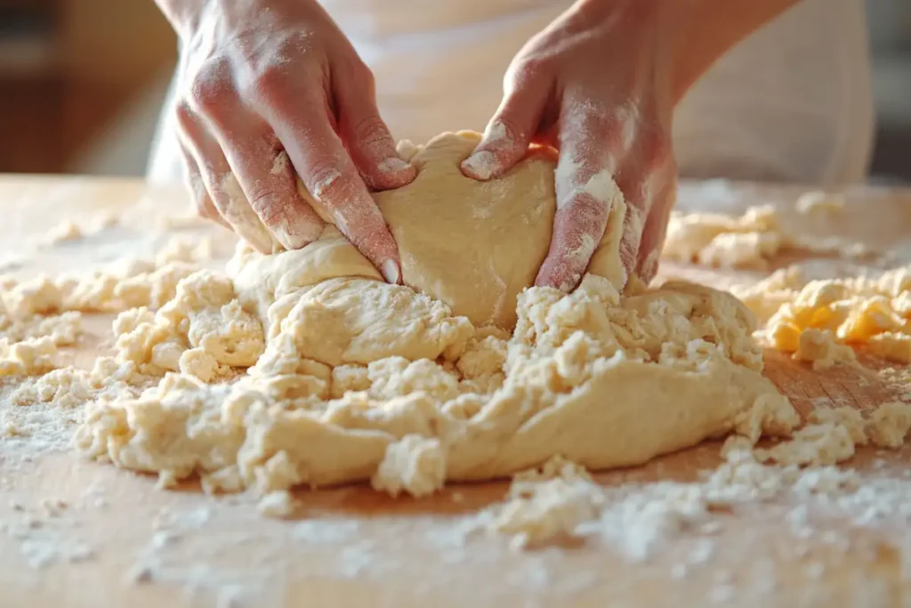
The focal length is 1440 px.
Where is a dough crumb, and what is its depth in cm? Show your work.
Location: (412, 466)
Edges: (371, 482), (446, 455)
Size in pixels = sqrt((446 - 371)^2 + (482 - 455)^2) = 80 px
Real size ≈ 3.0 cm
Depth = focal length * real size / size in pixels = 1440 * 3.0 / 80 = 54.0 cm
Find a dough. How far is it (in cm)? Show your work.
Location: (431, 352)
Edges: (86, 413), (753, 326)
Size in pixels = sqrt((753 - 86)^2 + (413 - 326)^2) = 673 px
Real size ≈ 27.4 cm
Depth = focal length * real size / size in pixels = 1440 * 27.4 / 673 = 58.6 cm
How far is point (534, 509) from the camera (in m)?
0.521
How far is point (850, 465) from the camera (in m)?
0.563
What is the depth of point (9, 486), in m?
0.551
